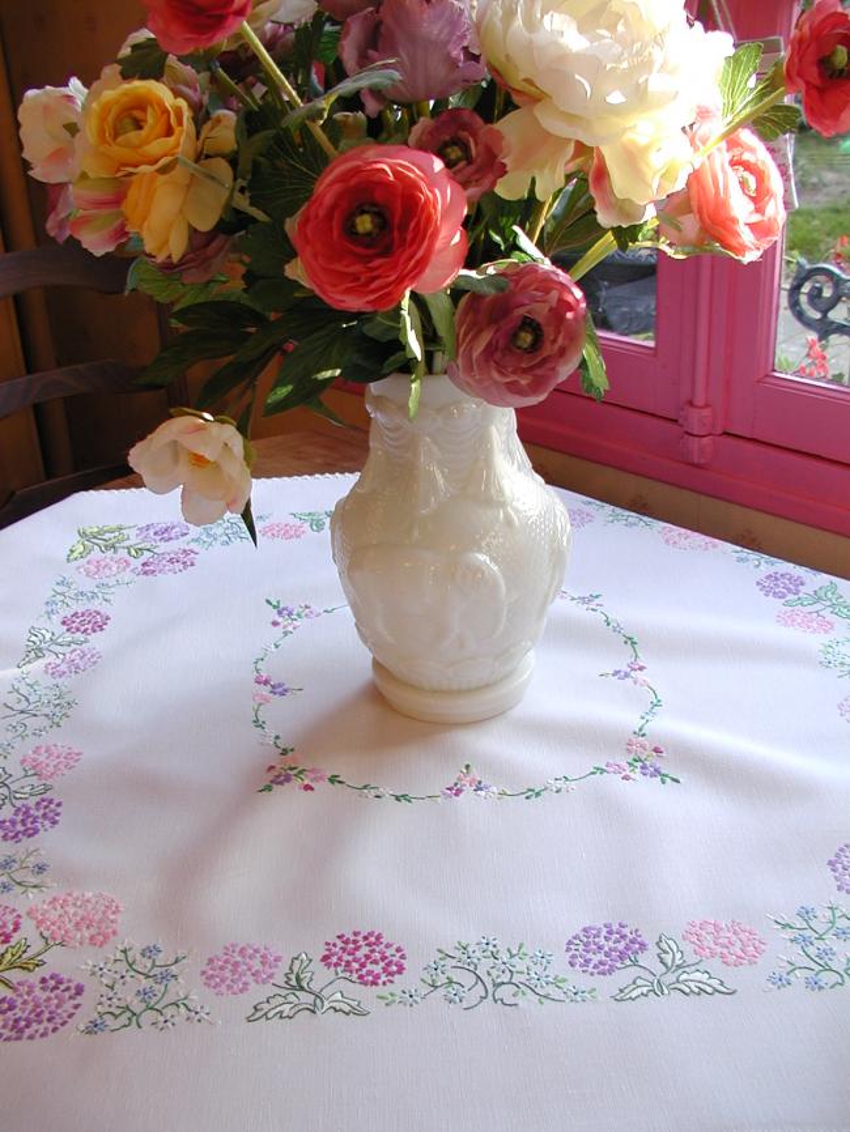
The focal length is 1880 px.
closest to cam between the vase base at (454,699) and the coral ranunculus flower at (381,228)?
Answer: The coral ranunculus flower
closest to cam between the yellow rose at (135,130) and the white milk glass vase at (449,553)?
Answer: The yellow rose
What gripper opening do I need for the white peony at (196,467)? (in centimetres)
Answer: 7.6 cm
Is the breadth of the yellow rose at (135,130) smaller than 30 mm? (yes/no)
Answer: No
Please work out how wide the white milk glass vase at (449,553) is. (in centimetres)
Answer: 16.6 cm
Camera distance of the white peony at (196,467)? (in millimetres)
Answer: 1202 mm
